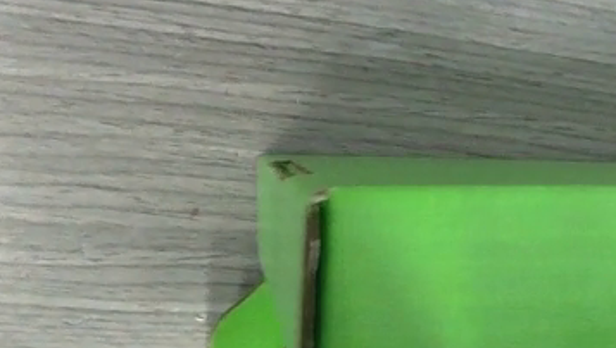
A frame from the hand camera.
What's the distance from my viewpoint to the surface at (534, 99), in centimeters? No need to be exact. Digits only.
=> 17
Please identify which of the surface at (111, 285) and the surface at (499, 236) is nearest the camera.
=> surface at (499, 236)
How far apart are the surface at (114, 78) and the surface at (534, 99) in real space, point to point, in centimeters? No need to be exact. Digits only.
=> 9
